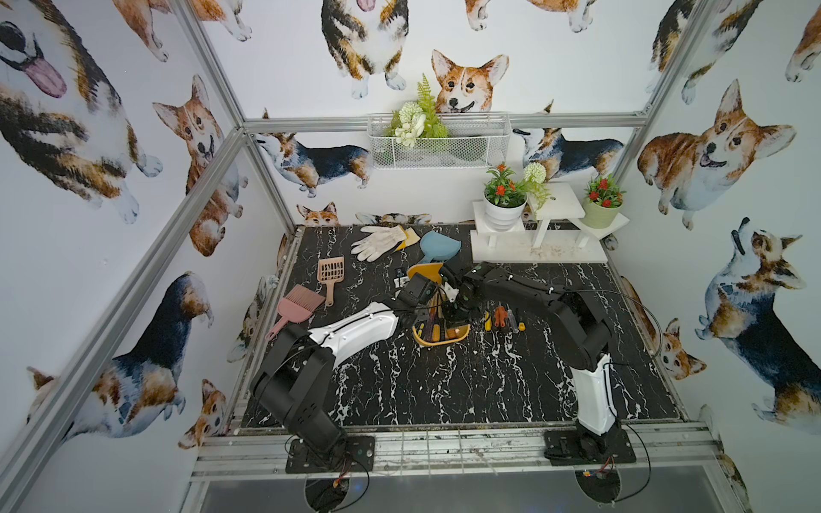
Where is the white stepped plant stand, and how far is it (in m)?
(555, 231), 1.225 m
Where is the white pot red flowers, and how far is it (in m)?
(499, 218), 0.946 m
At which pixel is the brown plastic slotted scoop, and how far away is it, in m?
(330, 271), 1.105 m
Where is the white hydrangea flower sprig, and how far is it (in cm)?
(533, 186), 91.7 cm
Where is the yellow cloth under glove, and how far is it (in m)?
(411, 237), 1.193 m
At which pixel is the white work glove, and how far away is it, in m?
(369, 248), 1.139 m
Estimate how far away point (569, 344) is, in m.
0.529
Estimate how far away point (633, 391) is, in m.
0.843
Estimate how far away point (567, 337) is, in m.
0.523
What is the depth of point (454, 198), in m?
1.200
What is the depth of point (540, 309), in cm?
56.3
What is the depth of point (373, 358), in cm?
90.7
